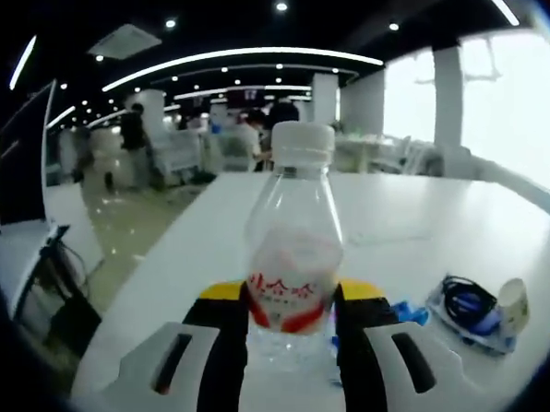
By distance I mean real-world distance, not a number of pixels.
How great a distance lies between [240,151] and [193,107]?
1575 millimetres

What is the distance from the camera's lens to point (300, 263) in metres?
0.081

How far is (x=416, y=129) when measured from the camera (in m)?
2.663

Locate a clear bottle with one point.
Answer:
(292, 251)

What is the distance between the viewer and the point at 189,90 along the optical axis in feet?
14.543

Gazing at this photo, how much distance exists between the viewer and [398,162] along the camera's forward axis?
1987mm

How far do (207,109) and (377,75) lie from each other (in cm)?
400.7

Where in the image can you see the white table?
(418, 213)

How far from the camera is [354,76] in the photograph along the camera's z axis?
4.425 metres

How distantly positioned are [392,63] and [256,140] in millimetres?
3700

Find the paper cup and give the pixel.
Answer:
[513, 307]

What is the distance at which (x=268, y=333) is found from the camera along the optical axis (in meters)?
0.101

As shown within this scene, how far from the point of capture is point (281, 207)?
84 millimetres

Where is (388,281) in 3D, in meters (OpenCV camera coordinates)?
(0.192, 0.134, 0.279)

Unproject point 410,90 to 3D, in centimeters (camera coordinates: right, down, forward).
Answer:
(254.3, -219.0, 257.8)

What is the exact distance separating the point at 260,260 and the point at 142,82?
581.4 cm

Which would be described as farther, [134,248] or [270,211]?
[134,248]

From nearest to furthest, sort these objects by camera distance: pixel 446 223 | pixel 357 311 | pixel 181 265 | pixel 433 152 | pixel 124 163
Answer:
pixel 357 311 < pixel 181 265 < pixel 446 223 < pixel 433 152 < pixel 124 163

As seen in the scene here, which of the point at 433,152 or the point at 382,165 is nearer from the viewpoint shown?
the point at 433,152

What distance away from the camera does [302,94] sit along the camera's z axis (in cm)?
502.5
